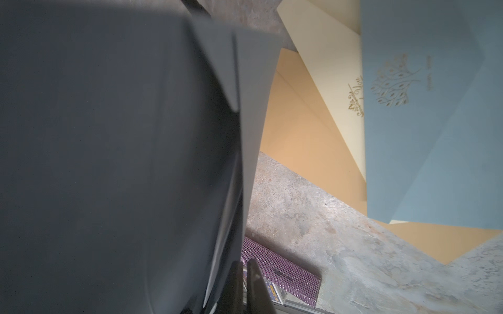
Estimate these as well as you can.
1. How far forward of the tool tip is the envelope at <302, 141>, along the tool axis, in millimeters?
That'd be 131 mm.
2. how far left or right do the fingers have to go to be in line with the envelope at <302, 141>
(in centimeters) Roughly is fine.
Just about 7 cm right.
